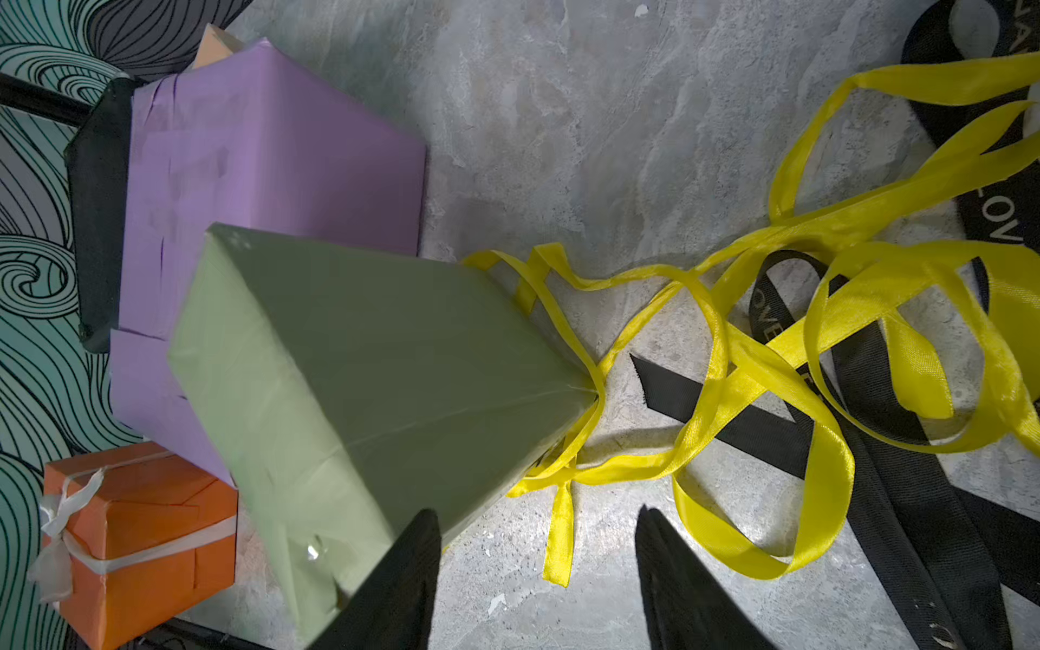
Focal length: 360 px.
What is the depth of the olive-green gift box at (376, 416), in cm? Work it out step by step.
Physical span ≈ 13.4 cm
Endpoints: (236, 227), (461, 531)
Span in pixels = sqrt((461 - 236)^2 + (531 - 227)^2) = 378 px
Distance from the camera = focal length * physical span / span in pixels = 360 * 13.4 / 378 = 12.8 cm
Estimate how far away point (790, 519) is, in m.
0.202
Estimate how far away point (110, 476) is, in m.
0.362
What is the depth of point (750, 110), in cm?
21.6
